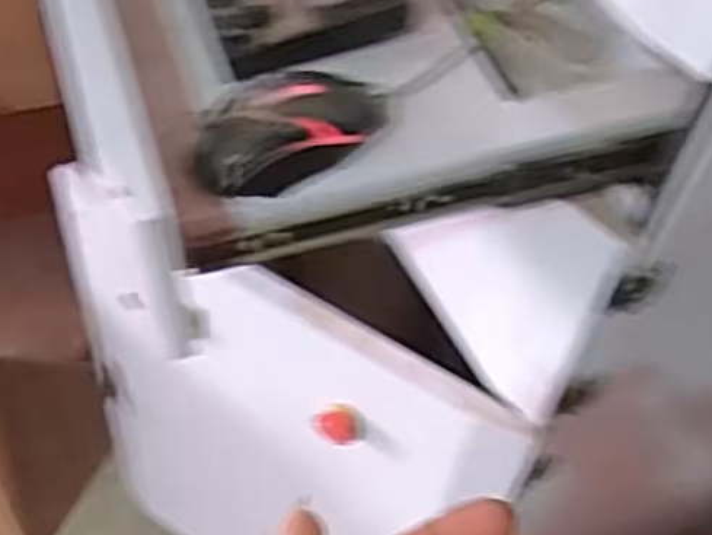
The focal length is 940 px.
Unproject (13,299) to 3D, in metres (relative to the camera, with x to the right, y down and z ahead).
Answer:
(-0.667, 0.061, 1.785)

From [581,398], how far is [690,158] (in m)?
0.260

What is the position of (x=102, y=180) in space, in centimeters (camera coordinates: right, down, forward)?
(-12.3, -4.2, 45.1)

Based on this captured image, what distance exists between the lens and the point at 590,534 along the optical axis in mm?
1028

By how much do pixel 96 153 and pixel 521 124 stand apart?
242 millimetres

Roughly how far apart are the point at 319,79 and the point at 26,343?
1441mm

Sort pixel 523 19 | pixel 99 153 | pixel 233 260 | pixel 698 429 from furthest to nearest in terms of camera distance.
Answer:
pixel 698 429, pixel 523 19, pixel 233 260, pixel 99 153

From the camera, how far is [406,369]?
788mm

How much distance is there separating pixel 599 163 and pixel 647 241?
6.4 cm

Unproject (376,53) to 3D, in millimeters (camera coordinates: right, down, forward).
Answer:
(12, -129, 583)

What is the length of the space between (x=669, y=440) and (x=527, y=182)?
1.649 feet

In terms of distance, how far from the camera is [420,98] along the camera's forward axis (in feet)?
1.827

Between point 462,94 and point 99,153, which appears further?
point 462,94

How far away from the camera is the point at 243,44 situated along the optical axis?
1.829 ft

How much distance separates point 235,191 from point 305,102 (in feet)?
0.203

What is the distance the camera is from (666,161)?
562mm

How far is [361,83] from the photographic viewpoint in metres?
0.555

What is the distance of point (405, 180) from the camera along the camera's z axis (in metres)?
0.538

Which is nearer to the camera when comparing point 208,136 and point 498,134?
point 208,136

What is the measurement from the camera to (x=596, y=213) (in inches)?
24.36

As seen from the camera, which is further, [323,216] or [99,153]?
[323,216]

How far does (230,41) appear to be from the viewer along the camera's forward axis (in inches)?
22.04

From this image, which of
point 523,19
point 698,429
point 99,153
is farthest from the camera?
point 698,429
